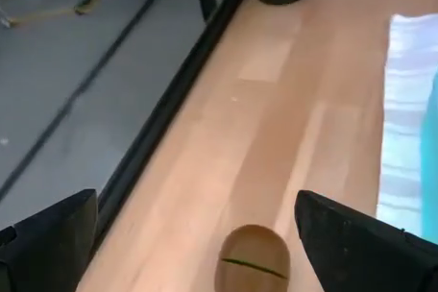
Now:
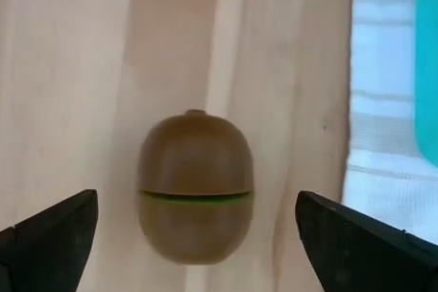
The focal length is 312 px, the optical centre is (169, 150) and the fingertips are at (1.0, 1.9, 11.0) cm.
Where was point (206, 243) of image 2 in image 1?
out of view
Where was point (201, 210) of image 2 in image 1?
[253, 274]
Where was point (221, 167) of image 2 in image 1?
[268, 254]
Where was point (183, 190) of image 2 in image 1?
[245, 260]
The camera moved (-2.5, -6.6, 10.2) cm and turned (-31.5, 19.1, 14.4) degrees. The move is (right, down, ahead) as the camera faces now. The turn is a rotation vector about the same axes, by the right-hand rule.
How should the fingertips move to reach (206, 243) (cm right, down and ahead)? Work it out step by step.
Same point in image 1: out of view, so can't triangulate
Depth ≈ 11.8 cm
Right of the camera = (x - centre x) × depth / focal length = (206 - 169) × 11.8 / 312 = 1.4 cm
Down from the camera = (y - centre y) × depth / focal length = (243 - 150) × 11.8 / 312 = 3.5 cm
From the fingertips = (right, down, depth) - fingertips = (1.4, 3.5, 11.8) - (1.0, 1.9, 11.0) = (0.4, 1.6, 0.8) cm
Between the fingers? no
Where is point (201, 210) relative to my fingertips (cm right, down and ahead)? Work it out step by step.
Same point in image 1: (253, 274)
Lens distortion: small
Corrected for the turn = (253, 274) rotated by (31.5, -19.1, -14.4) degrees = (149, 85)
Shift in y = 85 - 210 = -125 px
Pixels from centre = 85 - 150 = -65 px
Depth = (focal length × move down - pixels from centre × move ahead) / shift = (312 × (-6.6) - (-65) × 10.2) / (-125) = (-2059.2 - (-663)) / (-125) = -1396.2 / (-125) = 11.2 cm
Right of the camera = (x - centre x) × depth / focal length = (201 - 169) × 11.2 / 312 = 1.1 cm
Down from the camera = (y - centre y) × depth / focal length = (210 - 150) × 11.2 / 312 = 2.2 cm
From the fingertips = (right, down, depth) - fingertips = (1.1, 2.2, 11.2) - (1.0, 1.9, 11.0) = (0.1, 0.3, 0.2) cm
Between the fingers? yes
